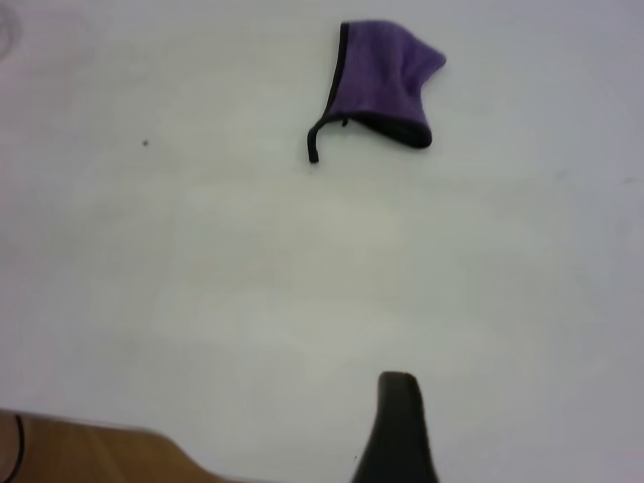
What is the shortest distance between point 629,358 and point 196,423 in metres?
0.331

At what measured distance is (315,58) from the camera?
0.602 metres

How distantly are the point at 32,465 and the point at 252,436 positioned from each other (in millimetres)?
157

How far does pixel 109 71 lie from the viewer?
1.948ft

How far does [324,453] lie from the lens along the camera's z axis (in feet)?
1.452

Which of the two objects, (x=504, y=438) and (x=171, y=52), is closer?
(x=504, y=438)

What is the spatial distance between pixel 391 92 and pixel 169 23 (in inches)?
9.36

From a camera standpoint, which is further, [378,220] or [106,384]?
[378,220]

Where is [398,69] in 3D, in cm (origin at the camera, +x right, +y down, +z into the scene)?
(7.7, -16.6, 57.5)

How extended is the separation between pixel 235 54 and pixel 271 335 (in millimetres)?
290

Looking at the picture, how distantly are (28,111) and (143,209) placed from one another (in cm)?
15.7

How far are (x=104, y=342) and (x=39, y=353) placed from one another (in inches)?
1.91

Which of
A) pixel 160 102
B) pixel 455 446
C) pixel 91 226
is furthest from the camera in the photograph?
pixel 160 102

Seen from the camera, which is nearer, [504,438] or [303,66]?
[504,438]

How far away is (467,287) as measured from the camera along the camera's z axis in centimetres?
49.9

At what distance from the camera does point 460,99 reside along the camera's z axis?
582 mm

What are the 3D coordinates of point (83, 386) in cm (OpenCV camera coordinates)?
(-17.5, 10.5, 46.3)

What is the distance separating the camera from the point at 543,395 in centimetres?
46.1

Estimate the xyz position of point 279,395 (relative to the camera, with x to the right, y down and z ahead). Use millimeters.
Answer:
(-28, 112, 460)

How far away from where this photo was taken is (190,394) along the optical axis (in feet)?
1.511

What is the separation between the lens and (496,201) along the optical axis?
53.4 centimetres

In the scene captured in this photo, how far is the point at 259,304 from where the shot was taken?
1.614ft

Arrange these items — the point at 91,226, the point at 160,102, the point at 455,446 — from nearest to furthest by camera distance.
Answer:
the point at 455,446 → the point at 91,226 → the point at 160,102
